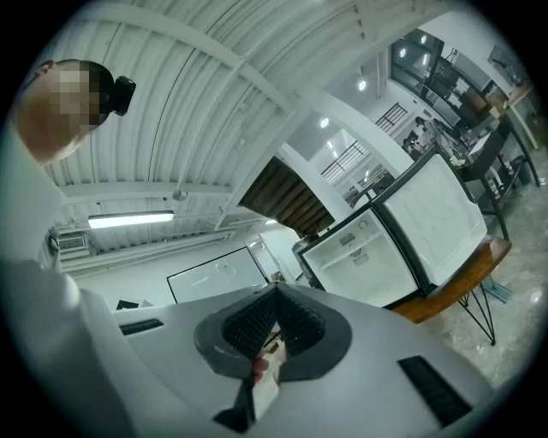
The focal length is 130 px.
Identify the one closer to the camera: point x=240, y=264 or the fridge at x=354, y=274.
the fridge at x=354, y=274

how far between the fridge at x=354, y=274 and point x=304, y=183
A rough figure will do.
about 224 cm

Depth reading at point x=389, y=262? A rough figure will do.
about 55 cm

